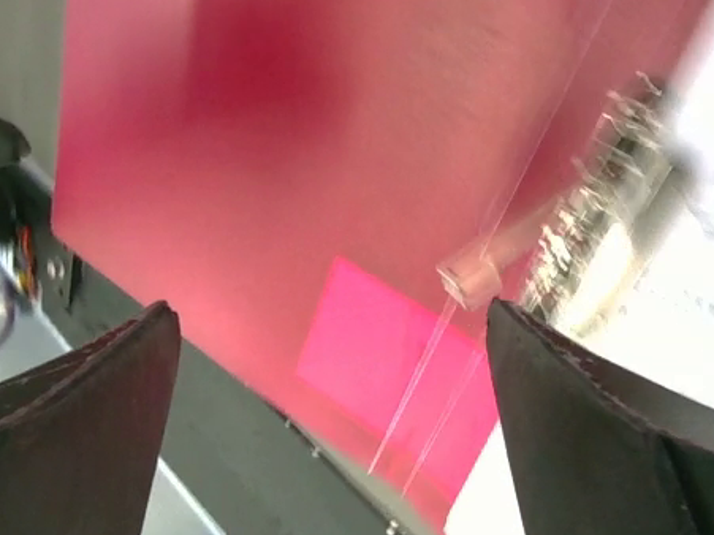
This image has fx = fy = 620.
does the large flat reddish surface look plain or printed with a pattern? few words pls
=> plain, no printed pattern
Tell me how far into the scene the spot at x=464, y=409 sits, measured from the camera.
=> 0.257 m
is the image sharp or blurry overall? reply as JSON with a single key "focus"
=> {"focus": "blurry"}
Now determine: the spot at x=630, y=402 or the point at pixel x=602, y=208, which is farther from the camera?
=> the point at pixel x=602, y=208
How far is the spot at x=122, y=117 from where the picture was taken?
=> 0.326 m
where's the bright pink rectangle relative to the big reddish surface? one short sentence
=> The bright pink rectangle is on the lower part of the reddish surface.
